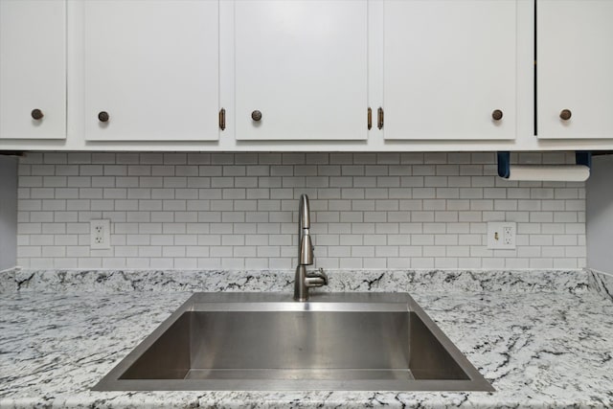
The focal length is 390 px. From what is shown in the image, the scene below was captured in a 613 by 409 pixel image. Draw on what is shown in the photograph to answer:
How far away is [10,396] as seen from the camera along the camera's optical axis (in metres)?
0.73

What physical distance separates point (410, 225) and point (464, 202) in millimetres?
219

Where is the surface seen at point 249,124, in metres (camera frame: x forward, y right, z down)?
(1.15, -0.17, -0.23)

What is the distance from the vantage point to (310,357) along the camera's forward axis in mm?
1299

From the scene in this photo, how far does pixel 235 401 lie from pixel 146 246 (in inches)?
36.1

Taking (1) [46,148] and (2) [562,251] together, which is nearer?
(1) [46,148]

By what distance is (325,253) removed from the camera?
1479mm

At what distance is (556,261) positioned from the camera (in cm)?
147

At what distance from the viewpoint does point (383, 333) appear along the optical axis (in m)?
1.31

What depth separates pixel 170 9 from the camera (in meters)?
1.15

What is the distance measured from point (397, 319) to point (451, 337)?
1.04 feet

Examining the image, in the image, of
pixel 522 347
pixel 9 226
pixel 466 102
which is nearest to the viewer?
pixel 522 347

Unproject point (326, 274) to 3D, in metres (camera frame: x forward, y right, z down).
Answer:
(1.46, 0.07, 0.26)

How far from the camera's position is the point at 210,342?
1319 mm

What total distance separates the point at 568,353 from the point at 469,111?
0.67m

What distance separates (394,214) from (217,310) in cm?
73

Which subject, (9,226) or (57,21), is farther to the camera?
(9,226)

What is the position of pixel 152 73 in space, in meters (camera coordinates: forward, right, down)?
(1.15, -0.45, -0.39)

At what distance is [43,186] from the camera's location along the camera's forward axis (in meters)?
1.48

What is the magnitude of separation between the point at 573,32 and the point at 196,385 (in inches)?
53.6

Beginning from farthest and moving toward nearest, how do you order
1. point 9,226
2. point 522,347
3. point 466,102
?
point 9,226
point 466,102
point 522,347

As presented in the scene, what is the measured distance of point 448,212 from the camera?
1475 millimetres

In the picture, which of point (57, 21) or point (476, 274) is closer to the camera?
point (57, 21)
